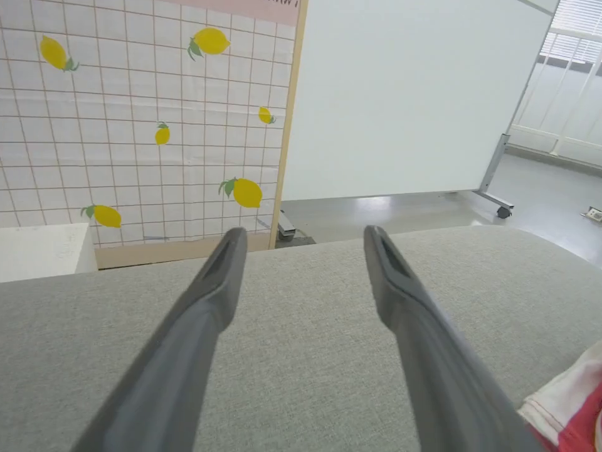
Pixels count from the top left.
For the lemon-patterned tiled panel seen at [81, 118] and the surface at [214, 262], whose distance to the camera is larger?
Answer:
The lemon-patterned tiled panel seen at [81, 118] is farther.
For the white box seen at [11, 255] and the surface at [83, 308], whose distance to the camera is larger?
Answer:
The white box seen at [11, 255] is farther.
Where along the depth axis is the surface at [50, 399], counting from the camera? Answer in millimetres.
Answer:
The camera is 167 millimetres from the surface at [50, 399].
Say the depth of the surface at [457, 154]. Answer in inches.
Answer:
Close to 53.0 inches.
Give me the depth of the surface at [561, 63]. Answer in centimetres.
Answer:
229.6 centimetres.
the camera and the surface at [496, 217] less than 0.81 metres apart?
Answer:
no
